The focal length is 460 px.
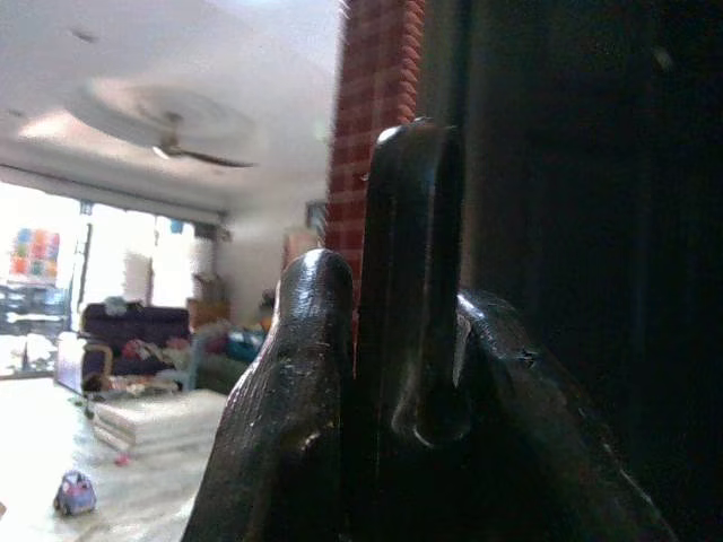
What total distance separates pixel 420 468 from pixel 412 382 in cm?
1.2

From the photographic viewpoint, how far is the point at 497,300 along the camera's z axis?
0.084 meters

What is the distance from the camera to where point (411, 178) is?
2.75 inches

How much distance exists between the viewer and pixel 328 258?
0.095 m

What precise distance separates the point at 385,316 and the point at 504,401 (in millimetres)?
20

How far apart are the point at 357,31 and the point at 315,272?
2.890 ft

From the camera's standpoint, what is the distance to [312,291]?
0.082 meters

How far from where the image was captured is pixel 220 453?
0.063m

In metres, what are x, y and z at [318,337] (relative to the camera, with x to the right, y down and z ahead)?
(-0.007, 0.010, 0.071)

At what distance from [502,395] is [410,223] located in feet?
0.091

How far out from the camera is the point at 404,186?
7.0cm

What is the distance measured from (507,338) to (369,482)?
0.098 feet

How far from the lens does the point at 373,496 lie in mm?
66

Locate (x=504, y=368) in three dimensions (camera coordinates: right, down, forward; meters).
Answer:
(0.020, 0.014, 0.066)

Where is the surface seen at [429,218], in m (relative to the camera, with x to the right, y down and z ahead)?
(0.010, -0.008, 0.069)

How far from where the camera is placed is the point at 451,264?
0.069m

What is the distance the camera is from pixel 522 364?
0.217 ft
